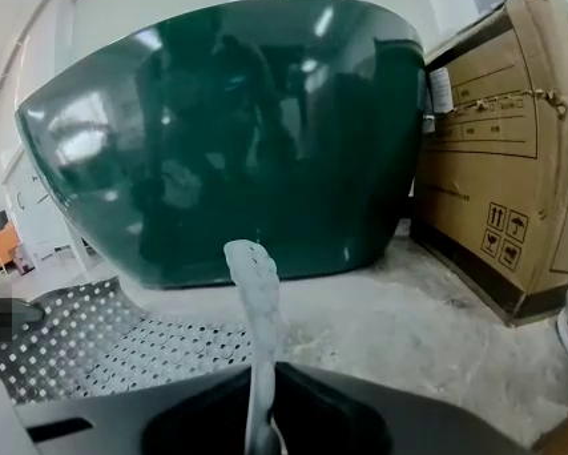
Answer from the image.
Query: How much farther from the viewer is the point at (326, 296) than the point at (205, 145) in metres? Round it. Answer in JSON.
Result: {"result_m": 0.07}
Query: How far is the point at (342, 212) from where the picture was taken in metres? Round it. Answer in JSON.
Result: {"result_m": 0.38}
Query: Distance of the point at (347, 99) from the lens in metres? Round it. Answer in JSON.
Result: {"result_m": 0.30}
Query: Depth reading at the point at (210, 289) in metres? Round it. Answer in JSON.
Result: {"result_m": 0.45}
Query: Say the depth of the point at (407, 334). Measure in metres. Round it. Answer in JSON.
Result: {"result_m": 0.26}
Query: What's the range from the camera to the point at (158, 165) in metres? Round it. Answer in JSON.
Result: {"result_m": 0.32}
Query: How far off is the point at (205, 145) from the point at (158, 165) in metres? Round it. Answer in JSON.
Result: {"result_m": 0.09}
